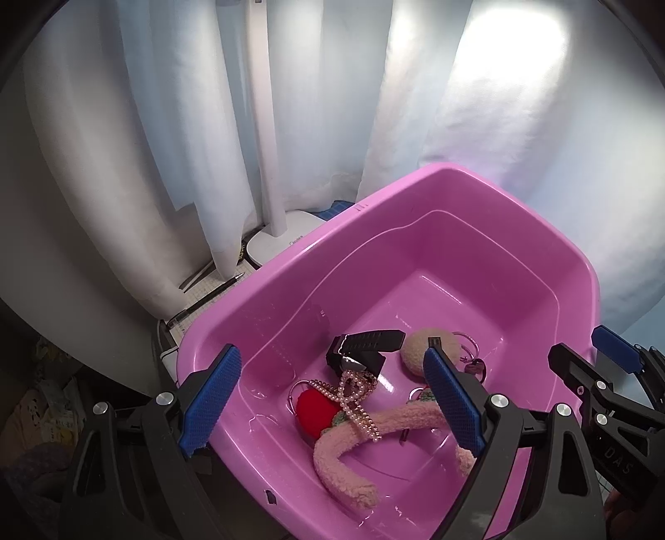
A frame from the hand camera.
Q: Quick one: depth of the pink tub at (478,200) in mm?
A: 264 mm
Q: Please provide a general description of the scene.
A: A glossy pink plastic basin containing several small accessories stands before pale, draped curtains. Among its contents are a fuzzy pink curved item, a strand of beads, a red rounded object, a black strap-like item and a beige fluffy ball. Dark gripper parts with blue pads extend into the view from the lower part of the image.
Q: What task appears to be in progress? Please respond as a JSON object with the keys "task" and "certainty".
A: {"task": "handling small accessories in a pink basin, possibly picking them up or placing them with grippers", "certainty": "moderate"}
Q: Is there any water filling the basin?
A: No, the basin holds no visible water.
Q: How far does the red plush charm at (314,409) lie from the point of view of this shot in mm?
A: 247 mm
